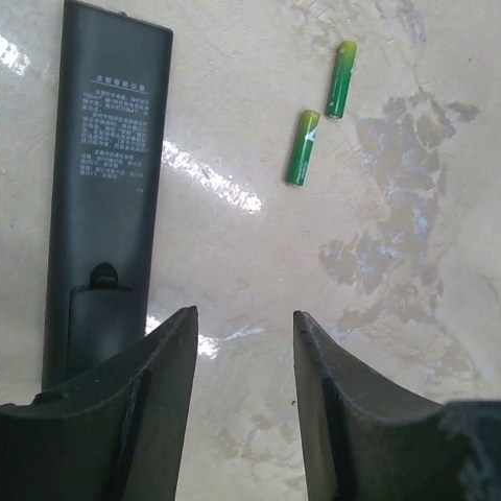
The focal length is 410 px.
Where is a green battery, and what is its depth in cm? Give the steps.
Pixel: (347, 51)
Edge pixels: (333, 117), (348, 41)
Size in pixels = √((348 - 333)² + (117 - 41)²) = 77 px
Physical size ≈ 4.4 cm
Distance = focal length × physical size / size in pixels = 410 × 4.4 / 77 = 23.4 cm
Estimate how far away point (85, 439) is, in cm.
5.5
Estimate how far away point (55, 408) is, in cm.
6.7
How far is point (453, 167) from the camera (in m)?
0.305
